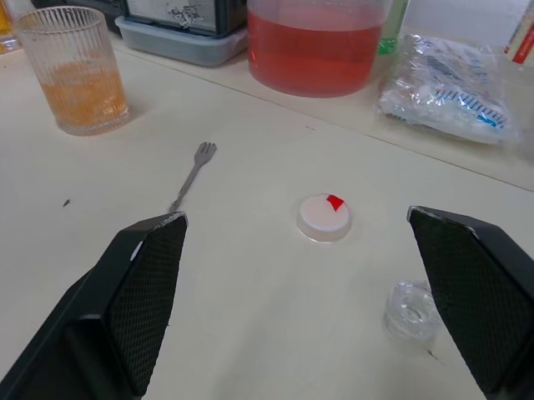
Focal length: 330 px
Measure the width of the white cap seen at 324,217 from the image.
roughly 3.9cm
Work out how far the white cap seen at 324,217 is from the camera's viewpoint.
22.9cm.
